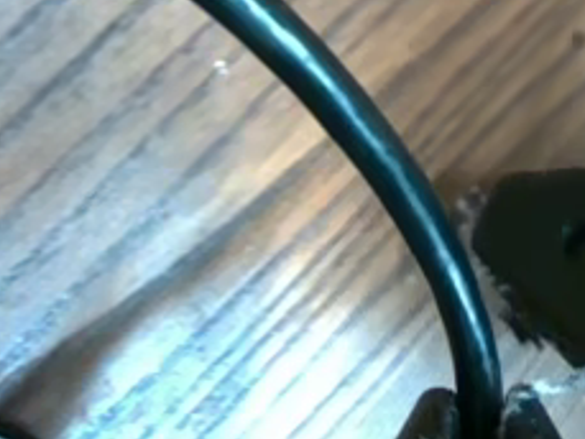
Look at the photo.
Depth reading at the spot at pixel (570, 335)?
11.9 cm.
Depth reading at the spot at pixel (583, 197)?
12.7 cm.
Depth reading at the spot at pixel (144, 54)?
11.5 cm.
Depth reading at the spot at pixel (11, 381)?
12.0 cm.
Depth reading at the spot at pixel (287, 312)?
14.1 cm.
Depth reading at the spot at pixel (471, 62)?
14.6 cm.
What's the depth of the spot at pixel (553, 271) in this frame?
12.5 cm.
